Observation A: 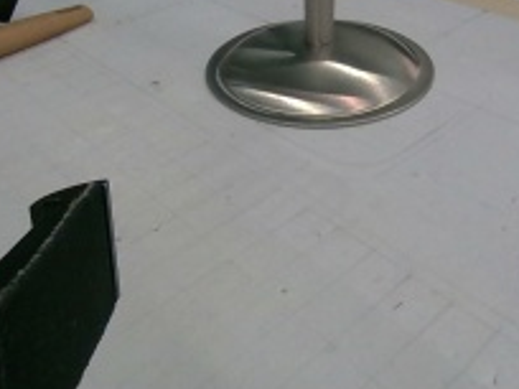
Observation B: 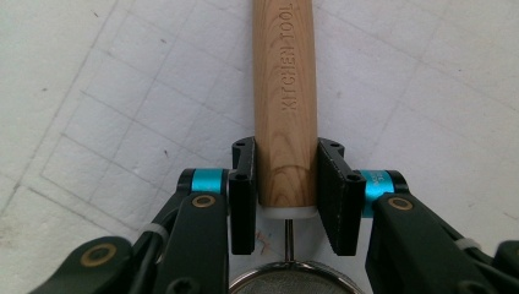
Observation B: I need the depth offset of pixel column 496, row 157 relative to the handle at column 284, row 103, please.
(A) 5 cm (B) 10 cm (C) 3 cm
(C)
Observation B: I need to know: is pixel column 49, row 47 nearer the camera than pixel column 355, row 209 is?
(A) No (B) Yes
(A)
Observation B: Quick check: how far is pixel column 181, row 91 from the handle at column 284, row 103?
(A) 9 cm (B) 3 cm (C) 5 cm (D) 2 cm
(C)
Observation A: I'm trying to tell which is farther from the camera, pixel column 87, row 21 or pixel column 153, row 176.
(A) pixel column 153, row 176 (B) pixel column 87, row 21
(B)
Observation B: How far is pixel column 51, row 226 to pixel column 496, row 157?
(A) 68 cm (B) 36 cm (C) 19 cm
(C)
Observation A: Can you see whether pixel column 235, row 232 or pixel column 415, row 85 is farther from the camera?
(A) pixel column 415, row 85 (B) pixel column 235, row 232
(A)
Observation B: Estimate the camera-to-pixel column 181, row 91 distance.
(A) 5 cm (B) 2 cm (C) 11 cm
(C)
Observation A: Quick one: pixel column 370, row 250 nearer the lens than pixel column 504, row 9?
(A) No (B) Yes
(B)
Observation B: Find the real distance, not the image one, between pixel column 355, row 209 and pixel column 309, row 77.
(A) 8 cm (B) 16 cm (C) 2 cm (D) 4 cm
(D)
